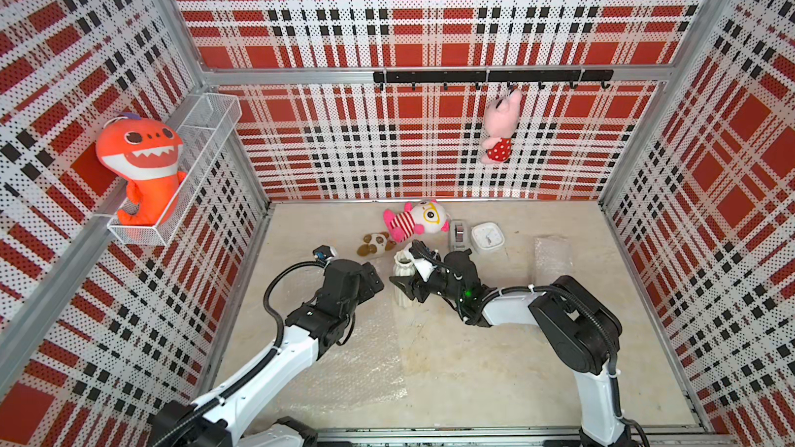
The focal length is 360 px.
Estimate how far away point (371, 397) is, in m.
0.830
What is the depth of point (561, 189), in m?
1.243
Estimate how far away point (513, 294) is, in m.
0.659
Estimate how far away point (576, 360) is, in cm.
52.7
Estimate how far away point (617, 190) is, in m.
1.192
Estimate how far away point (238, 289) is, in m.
1.069
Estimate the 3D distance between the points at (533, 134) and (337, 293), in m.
0.788
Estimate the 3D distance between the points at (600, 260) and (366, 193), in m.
0.790
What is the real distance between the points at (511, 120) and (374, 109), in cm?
38.0
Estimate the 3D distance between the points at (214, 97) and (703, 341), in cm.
133.2
